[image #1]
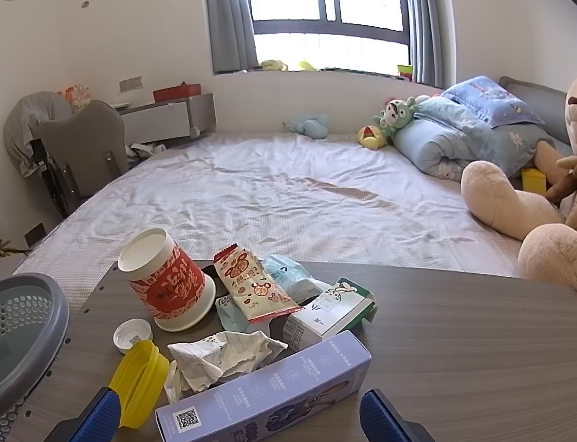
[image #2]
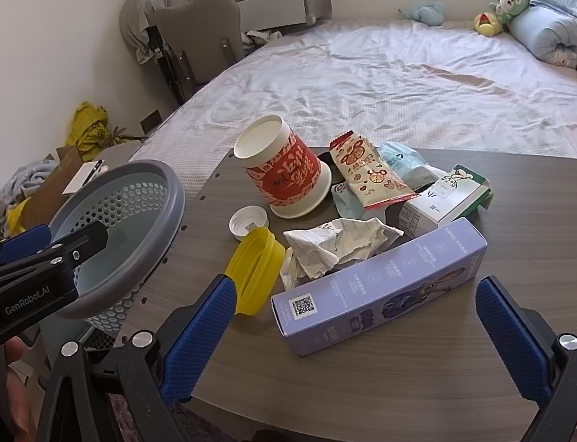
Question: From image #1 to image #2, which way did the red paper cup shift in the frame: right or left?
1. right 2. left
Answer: 1

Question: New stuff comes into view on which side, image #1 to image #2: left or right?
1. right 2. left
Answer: 2

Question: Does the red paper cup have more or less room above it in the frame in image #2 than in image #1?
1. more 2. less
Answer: 2

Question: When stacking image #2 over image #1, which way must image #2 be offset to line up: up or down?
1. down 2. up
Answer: 1

